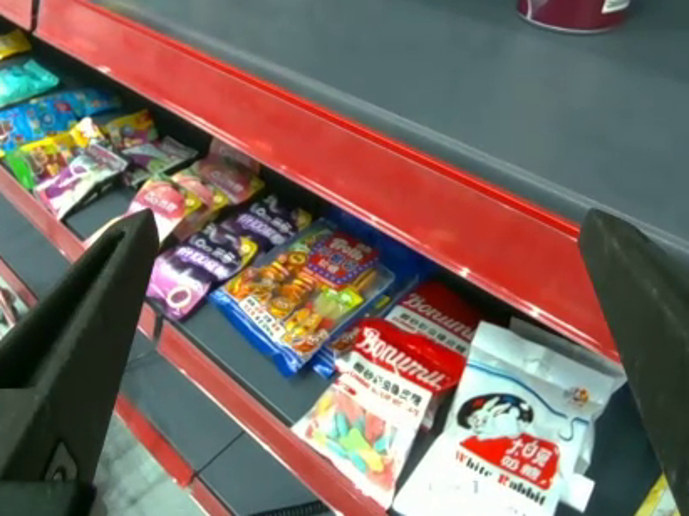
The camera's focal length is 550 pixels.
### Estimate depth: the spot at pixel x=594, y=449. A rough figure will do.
58 centimeters

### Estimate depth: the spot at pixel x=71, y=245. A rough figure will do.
81 centimeters

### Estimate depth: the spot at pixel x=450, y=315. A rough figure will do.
67 centimeters

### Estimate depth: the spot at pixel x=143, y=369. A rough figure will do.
113 centimeters

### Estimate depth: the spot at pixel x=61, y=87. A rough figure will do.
112 centimeters

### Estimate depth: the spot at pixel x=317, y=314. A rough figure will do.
66 centimeters

